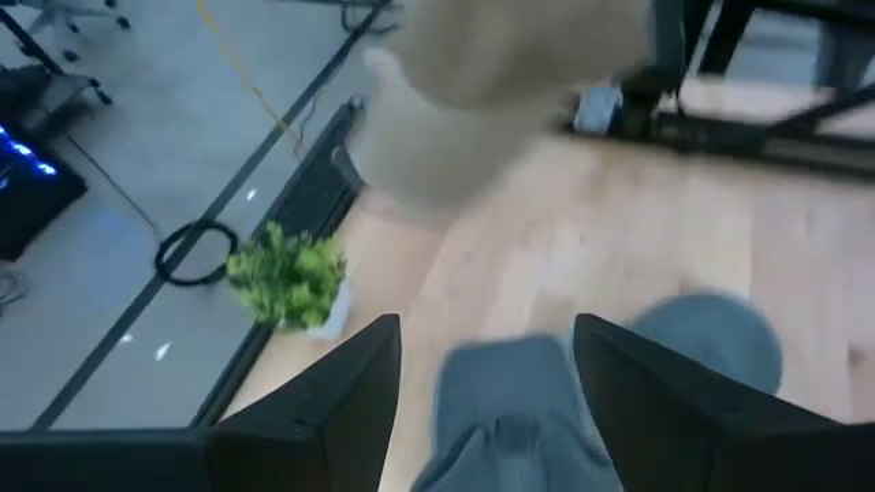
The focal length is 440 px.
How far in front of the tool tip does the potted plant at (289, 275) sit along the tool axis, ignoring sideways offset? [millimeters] 316 millimetres.
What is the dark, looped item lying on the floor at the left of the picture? A coiled black cable
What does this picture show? A blurry view past two dark gripper fingers of a light wooden tabletop with grey-blue items, a small potted plant and a large beige object, beside a grey floor with cables.
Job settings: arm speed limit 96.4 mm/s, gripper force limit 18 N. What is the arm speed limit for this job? The arm speed limit is 96.4 mm/s.
